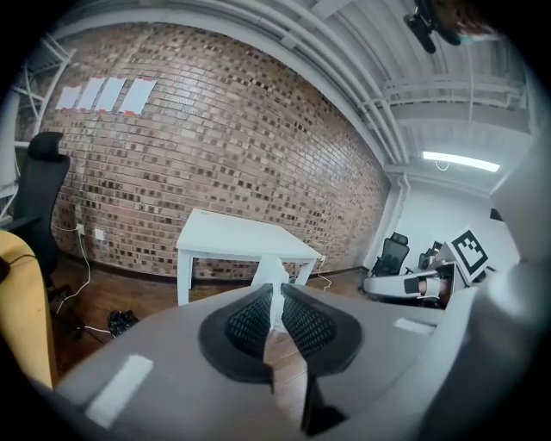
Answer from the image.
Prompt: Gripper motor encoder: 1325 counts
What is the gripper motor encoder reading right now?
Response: The gripper motor encoder reads 1325 counts.

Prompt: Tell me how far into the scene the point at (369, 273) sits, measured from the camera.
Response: 2552 mm

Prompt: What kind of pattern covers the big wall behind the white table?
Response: Rows of brown bricks

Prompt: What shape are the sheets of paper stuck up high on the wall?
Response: Rectangular

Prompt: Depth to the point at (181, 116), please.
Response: 659 mm

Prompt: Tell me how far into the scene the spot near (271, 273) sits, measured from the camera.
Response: 109 mm

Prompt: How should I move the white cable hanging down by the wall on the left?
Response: Unplug it by gripping the plug rather than pulling on the cable, then coil it loosely.

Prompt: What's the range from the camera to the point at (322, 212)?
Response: 1579 mm

